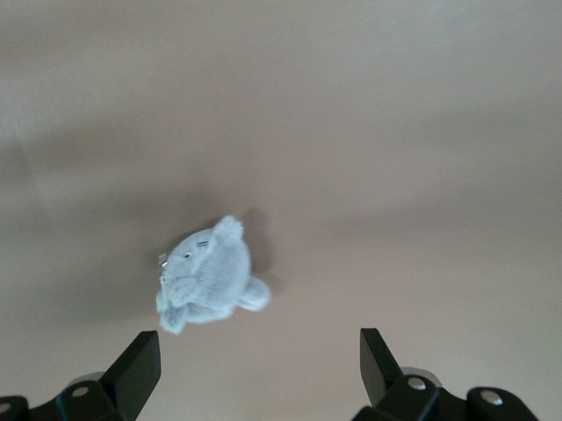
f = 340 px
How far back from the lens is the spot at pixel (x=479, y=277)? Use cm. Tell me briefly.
Depth: 37.2 centimetres.

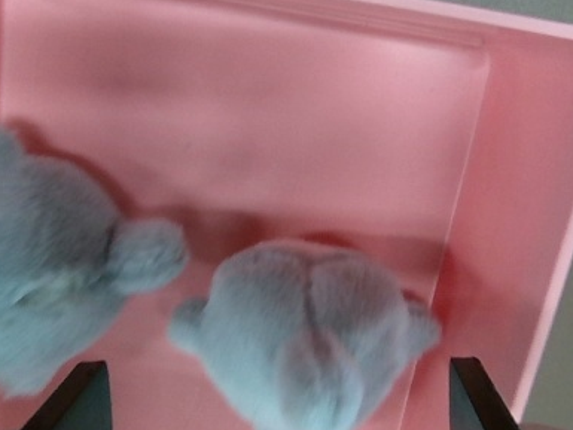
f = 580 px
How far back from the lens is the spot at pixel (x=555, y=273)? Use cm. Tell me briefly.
Depth: 17.2 centimetres.

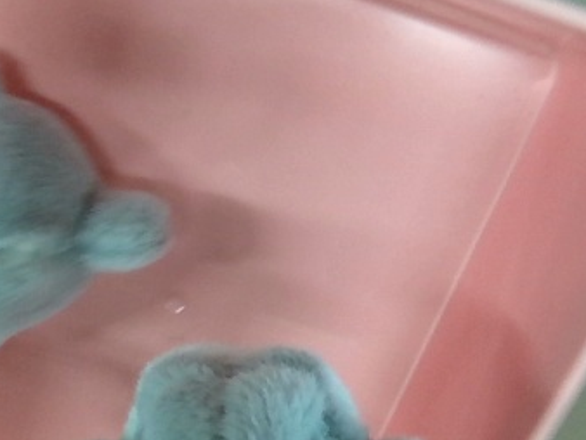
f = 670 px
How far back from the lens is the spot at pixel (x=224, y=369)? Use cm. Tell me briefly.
Depth: 14.6 centimetres.

